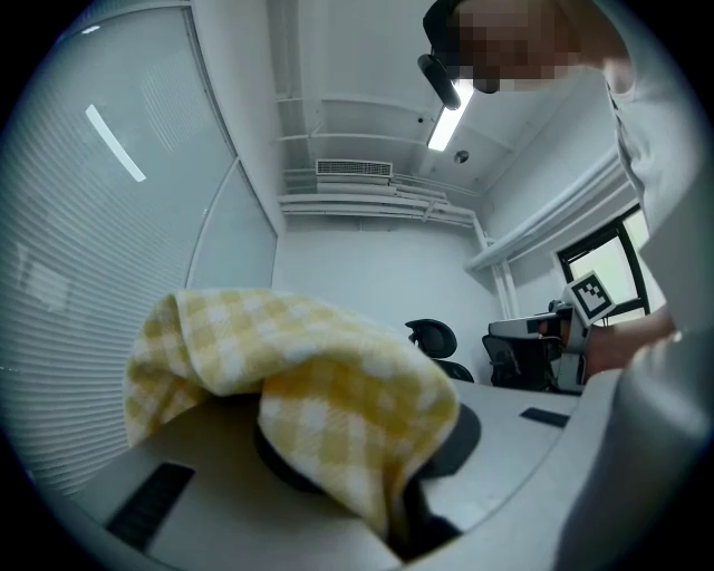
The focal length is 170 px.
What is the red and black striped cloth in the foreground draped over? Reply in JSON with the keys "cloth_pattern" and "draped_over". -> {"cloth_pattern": "yellow and white checks, not red and black stripes", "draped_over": "dark gripper fingers"}
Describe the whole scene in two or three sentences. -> A fisheye view shows a white room with a long ceiling light, white pipes along the walls and a glass partition with horizontal stripes on the left. A checked cloth is held up by dark gripper fingers over a pale surface in the foreground. On the right, a person in a white top and a dark cap leans in, holding a device with a black-and-white square marker on it.
Compute the depth of the point at (254, 214) in camera coordinates. -> About 1.35m.
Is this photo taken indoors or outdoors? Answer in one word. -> Indoors
Please tell me the depth of the cloth located at (301, 374) as seen from the camera. -> About 0.06m.
